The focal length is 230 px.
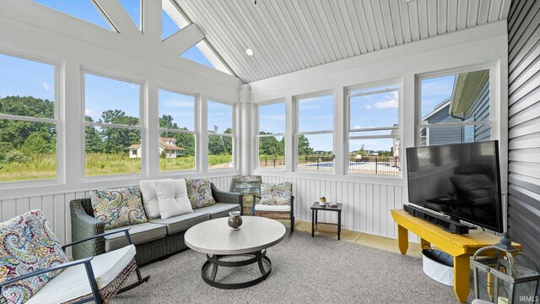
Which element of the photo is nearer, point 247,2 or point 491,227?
point 491,227

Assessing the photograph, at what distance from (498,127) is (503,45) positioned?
1.02 metres

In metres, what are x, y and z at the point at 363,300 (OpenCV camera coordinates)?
(0.84, 1.33, 2.10)

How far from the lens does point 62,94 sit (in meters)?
2.93

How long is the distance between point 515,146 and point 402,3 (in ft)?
7.07

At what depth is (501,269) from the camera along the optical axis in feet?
5.38

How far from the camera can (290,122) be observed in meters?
4.83

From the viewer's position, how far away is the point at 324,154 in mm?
4496

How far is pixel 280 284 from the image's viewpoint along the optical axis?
2359 mm

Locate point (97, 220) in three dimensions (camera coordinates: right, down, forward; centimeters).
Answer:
(-185, 74, 251)

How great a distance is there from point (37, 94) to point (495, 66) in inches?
225

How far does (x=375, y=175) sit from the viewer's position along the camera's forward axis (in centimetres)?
386

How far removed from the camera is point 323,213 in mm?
4352

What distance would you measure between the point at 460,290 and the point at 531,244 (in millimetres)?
674

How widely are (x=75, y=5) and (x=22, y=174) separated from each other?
87.0 inches

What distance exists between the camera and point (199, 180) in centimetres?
407

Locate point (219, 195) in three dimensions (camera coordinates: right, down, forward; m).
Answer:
(-0.90, 0.78, 4.20)

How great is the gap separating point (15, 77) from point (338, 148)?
450 centimetres

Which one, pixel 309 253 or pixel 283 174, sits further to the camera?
pixel 283 174

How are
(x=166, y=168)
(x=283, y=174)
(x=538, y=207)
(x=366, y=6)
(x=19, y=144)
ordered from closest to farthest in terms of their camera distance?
(x=538, y=207), (x=19, y=144), (x=366, y=6), (x=166, y=168), (x=283, y=174)

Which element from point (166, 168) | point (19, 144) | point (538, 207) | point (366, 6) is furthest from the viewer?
point (166, 168)

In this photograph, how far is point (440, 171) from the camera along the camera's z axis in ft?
8.52

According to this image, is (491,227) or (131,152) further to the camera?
(131,152)
